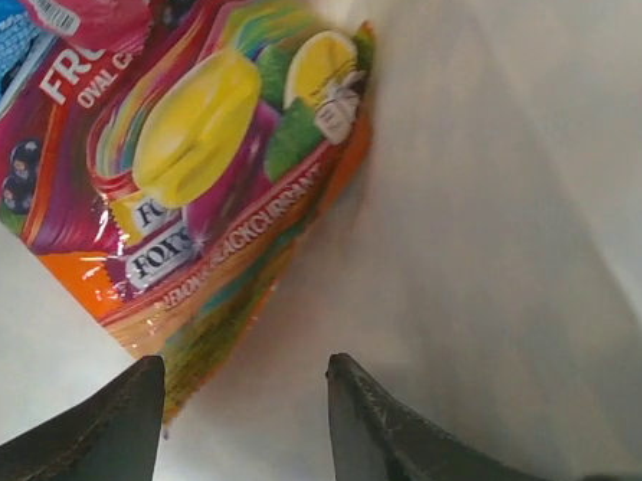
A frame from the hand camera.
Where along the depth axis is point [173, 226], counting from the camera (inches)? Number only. 6.7
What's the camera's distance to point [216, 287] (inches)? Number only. 6.4
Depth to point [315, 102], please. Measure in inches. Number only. 6.2
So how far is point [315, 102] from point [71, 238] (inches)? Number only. 3.5
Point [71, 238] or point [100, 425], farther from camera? point [71, 238]
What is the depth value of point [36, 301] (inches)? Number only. 7.8
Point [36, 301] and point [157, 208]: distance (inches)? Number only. 2.7
